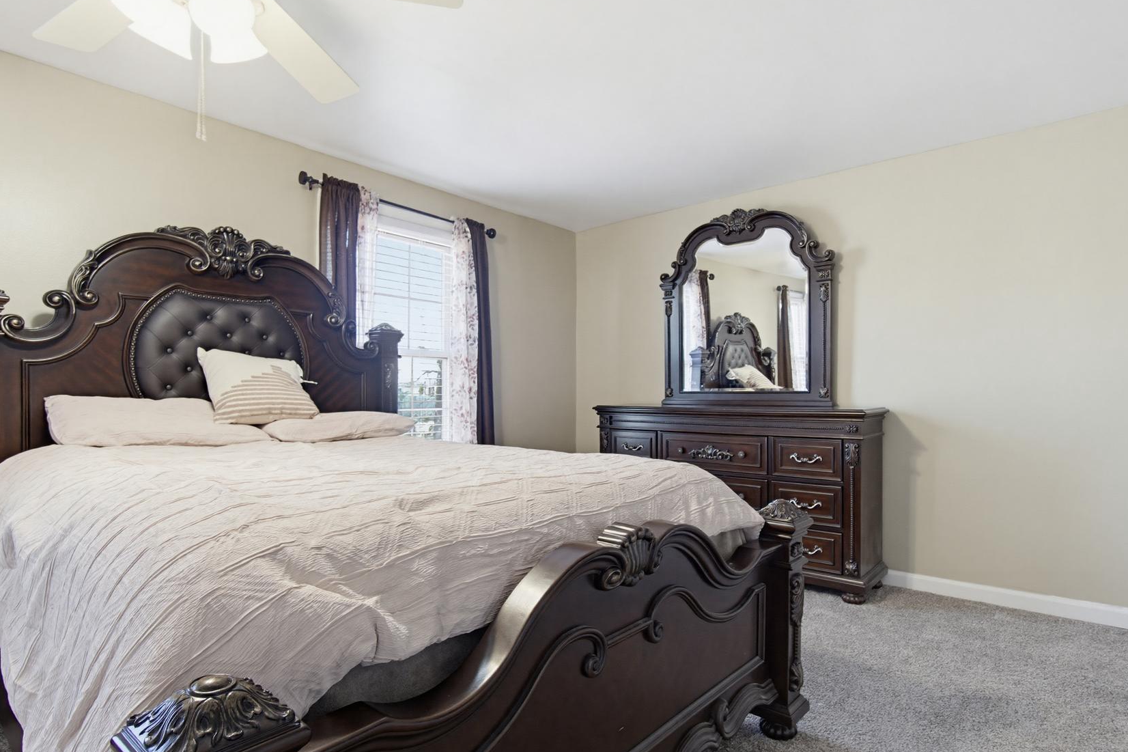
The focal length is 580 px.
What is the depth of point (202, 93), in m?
1.409
